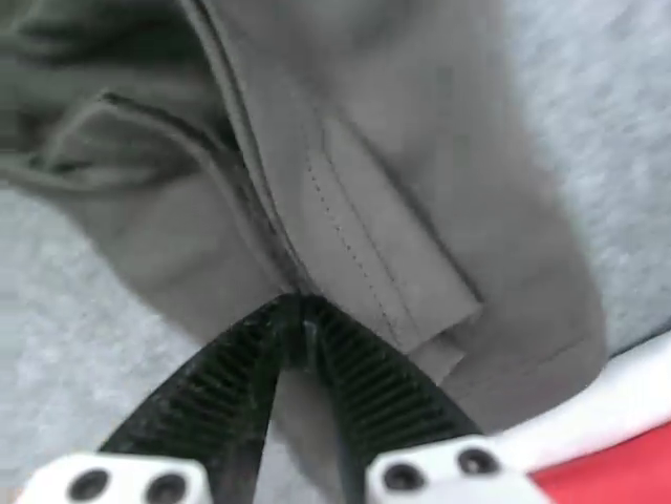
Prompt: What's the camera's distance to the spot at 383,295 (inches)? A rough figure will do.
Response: 5 in

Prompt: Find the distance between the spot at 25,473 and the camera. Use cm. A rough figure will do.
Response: 19 cm

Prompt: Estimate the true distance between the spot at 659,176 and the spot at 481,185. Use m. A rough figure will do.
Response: 0.05 m

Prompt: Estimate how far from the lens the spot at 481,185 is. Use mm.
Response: 127 mm

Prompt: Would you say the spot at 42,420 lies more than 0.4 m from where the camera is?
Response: nope

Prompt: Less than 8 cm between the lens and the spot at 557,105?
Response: nope

